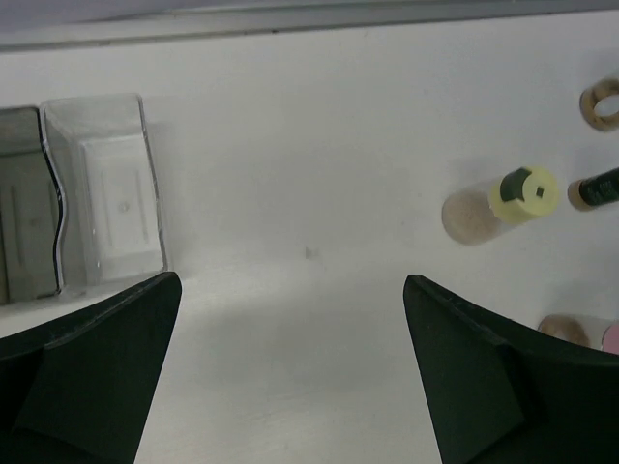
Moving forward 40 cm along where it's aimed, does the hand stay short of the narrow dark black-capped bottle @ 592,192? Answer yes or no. No
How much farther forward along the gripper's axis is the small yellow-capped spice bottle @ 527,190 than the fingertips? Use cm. Approximately 15.6 cm
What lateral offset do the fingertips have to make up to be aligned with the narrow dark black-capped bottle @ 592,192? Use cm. Right: 33.5 cm
